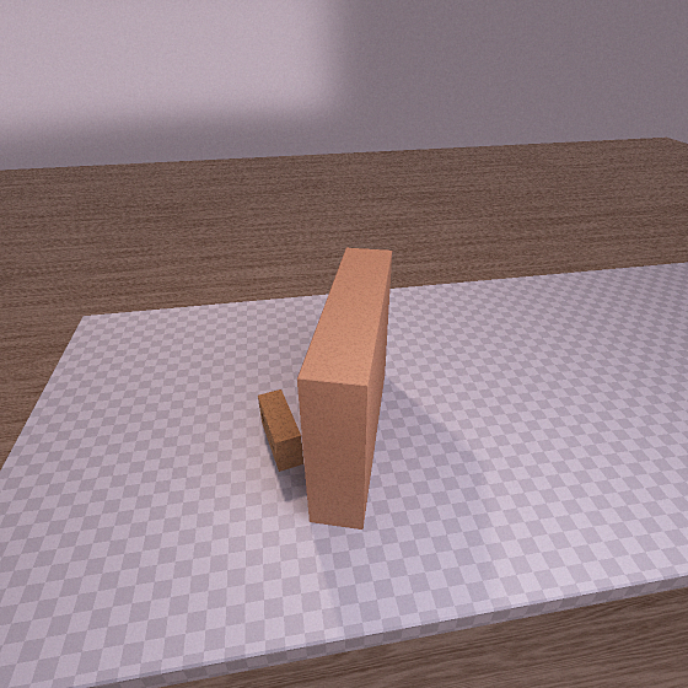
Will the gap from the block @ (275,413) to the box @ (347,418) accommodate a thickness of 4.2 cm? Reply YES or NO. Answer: NO.
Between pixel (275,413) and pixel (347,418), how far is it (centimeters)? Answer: 18.2
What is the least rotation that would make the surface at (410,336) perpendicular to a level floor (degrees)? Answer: 90
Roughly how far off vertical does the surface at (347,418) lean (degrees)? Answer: 0
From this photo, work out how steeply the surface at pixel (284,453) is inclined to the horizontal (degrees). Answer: 90
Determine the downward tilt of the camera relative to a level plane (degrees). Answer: 36
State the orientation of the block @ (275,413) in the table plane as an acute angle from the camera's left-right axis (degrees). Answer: 68
